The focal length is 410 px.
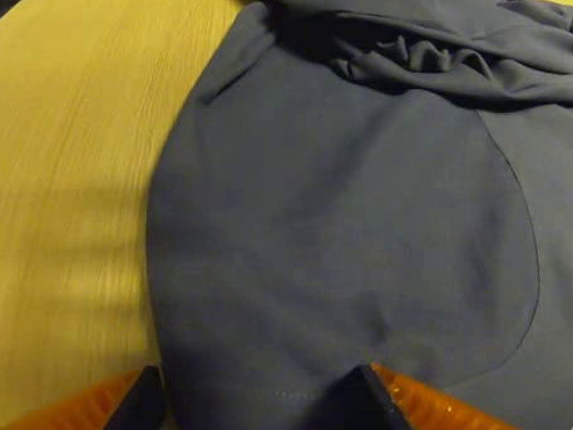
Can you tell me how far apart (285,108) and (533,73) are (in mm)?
198

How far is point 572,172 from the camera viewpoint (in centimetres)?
21.1

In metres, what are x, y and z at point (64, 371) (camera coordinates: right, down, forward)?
(-0.093, 0.076, 0.139)

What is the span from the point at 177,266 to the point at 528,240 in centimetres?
17.2

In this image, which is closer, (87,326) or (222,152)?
(87,326)

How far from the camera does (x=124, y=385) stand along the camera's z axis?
0.119m

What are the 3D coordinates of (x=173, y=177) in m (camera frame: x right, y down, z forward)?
(-0.057, -0.022, 0.197)

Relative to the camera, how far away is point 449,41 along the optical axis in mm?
248

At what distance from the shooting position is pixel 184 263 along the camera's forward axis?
0.167 meters

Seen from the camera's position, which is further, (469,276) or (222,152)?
(222,152)

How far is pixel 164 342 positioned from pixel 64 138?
0.542 feet

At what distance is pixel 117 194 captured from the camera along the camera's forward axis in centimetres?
19.7

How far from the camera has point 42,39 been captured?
1.045ft

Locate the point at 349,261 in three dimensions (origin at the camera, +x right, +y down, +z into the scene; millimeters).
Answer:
(27, 23, 173)

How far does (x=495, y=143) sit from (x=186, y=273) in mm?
201

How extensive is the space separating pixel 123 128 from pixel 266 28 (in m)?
0.149

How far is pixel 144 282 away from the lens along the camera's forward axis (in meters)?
0.167

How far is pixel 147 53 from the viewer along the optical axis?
11.37 inches

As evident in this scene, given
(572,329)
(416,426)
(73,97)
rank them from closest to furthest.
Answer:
(416,426)
(572,329)
(73,97)

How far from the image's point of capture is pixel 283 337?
149 mm

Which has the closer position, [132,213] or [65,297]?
[65,297]

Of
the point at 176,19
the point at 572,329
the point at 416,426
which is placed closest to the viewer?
the point at 416,426

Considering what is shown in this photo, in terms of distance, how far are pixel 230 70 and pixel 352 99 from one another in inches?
3.37
